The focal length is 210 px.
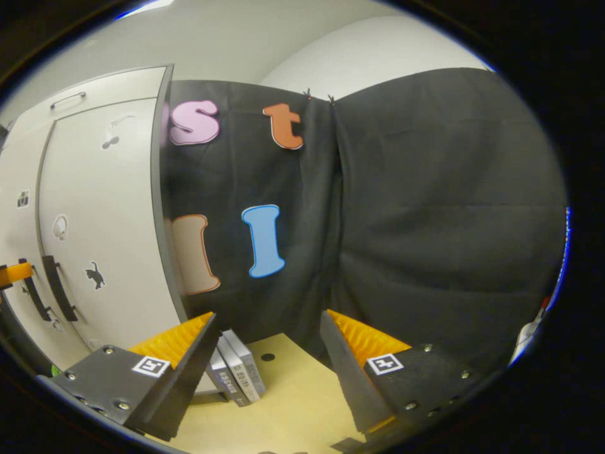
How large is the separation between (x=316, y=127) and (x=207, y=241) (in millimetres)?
719

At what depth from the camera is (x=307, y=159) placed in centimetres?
80.3

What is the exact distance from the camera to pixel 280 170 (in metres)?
0.75

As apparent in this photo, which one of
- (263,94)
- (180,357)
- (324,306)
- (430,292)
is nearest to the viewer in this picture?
(180,357)

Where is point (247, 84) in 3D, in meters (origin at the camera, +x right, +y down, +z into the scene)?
(-0.213, -0.745, 0.686)

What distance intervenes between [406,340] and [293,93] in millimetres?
1390

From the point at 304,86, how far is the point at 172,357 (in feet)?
6.34

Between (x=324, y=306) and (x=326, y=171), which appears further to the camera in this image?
(x=324, y=306)

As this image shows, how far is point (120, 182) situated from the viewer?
0.743 ft

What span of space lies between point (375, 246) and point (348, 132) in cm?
59.9

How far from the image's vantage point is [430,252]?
0.62 m

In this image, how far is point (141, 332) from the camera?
0.786 ft

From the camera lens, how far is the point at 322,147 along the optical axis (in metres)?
0.83

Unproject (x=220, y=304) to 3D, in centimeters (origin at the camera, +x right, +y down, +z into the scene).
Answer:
(-30.2, 34.1, 67.4)

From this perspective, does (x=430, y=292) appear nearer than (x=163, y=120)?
No

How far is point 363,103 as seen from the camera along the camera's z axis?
776 millimetres

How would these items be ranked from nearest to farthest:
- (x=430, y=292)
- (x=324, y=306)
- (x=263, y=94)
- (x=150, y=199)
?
1. (x=150, y=199)
2. (x=430, y=292)
3. (x=263, y=94)
4. (x=324, y=306)

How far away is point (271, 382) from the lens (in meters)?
0.51

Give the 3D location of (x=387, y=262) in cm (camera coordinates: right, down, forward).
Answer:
(34.4, 15.5, 74.5)

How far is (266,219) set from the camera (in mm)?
734

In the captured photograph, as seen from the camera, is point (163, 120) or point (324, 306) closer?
point (163, 120)

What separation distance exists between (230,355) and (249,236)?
462 mm

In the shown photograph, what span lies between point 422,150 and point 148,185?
837 mm
